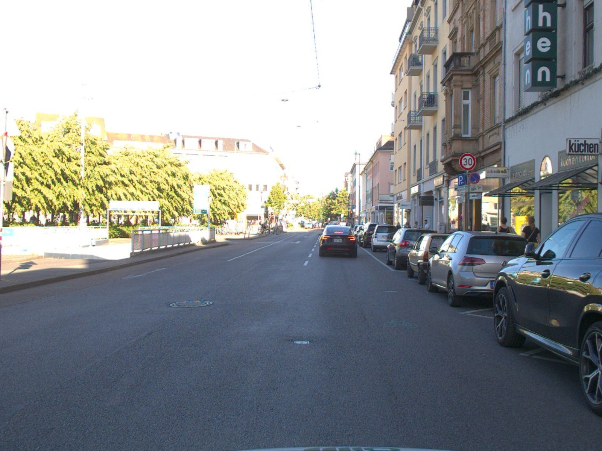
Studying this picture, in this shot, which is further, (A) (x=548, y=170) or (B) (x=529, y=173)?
(B) (x=529, y=173)

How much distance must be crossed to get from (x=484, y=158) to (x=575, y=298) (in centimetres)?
2197

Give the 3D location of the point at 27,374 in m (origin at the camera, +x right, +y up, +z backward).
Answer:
(-2.68, -1.39, -6.05)

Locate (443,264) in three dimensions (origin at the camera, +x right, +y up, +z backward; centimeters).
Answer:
(309, -80, -1307)

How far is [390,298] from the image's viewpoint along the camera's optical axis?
41.0 ft

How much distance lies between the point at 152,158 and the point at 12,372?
48.1 meters

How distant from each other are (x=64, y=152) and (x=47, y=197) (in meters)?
3.47

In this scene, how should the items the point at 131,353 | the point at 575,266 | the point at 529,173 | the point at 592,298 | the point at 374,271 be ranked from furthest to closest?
the point at 529,173, the point at 374,271, the point at 131,353, the point at 575,266, the point at 592,298

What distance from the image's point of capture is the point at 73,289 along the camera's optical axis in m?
14.3

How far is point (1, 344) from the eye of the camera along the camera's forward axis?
7680 mm

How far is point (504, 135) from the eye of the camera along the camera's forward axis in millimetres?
23478

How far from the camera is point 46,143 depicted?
138ft

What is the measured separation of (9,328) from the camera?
892 centimetres

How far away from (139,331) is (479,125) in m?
22.6

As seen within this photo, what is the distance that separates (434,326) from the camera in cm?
903

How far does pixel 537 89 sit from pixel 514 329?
14421 millimetres

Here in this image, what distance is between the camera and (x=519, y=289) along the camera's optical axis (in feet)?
24.1

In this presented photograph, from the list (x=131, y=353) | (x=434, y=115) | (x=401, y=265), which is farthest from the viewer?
(x=434, y=115)

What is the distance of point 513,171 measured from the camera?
2253 cm

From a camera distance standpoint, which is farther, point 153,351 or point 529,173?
point 529,173

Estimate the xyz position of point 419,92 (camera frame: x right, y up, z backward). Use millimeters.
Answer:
(9161, 9817, -46584)

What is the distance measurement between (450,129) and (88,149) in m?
27.3

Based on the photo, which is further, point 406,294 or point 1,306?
point 406,294
